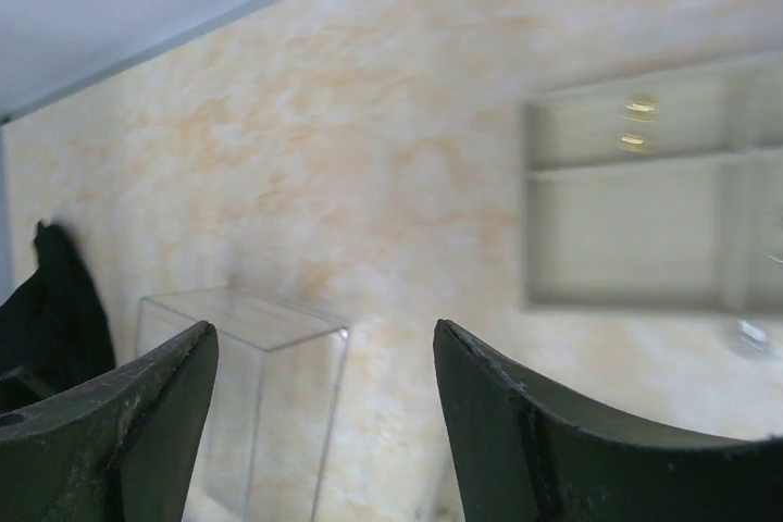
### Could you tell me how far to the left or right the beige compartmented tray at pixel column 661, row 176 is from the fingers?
My estimate is 0.190 m right.

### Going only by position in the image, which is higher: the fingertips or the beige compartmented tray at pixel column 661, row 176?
The beige compartmented tray at pixel column 661, row 176 is higher in the image.

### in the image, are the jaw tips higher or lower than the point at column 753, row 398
The jaw tips are higher in the image.

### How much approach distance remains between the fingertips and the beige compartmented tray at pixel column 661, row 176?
0.129 m in the pointing direction.

